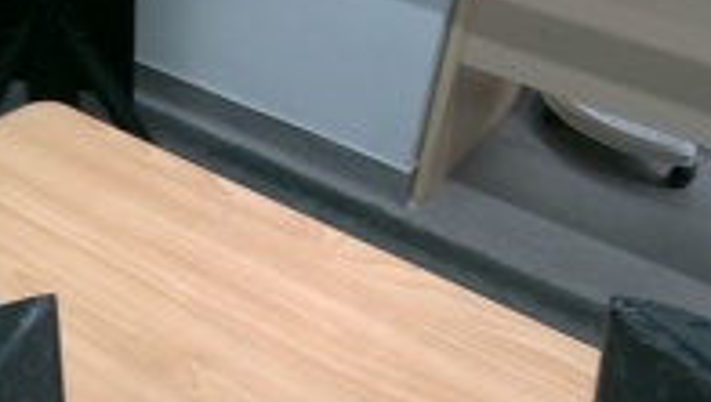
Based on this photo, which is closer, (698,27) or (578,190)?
(698,27)

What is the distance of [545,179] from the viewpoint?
73.31 inches

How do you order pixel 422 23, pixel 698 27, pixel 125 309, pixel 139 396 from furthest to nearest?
pixel 422 23 → pixel 698 27 → pixel 125 309 → pixel 139 396

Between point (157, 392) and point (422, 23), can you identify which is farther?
point (422, 23)

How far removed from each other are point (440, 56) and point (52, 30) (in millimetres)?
746

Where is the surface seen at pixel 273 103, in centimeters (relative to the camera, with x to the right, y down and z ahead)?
(-19.0, -21.8, 180.9)

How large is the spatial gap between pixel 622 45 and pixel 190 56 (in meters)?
0.96

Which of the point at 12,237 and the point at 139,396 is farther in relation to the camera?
the point at 12,237

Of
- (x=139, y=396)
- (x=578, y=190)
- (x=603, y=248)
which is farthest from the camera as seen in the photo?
(x=578, y=190)

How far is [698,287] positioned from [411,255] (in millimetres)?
555

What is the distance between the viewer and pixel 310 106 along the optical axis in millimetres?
1758

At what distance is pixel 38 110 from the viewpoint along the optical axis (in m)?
0.68

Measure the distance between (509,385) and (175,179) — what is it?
0.980ft

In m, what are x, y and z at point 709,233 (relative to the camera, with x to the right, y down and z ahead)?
(0.740, 0.076, 1.764)

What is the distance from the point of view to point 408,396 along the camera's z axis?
463mm

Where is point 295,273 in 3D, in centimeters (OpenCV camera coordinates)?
(-4.2, 5.0, 54.1)

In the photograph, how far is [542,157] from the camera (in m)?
1.94

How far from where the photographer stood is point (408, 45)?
1.57 meters

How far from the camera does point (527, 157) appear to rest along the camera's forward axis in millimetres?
1934

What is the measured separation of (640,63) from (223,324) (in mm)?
1093

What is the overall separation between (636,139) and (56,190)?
1.54m

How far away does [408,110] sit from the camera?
1631 millimetres

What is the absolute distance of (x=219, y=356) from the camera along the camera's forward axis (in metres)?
0.47
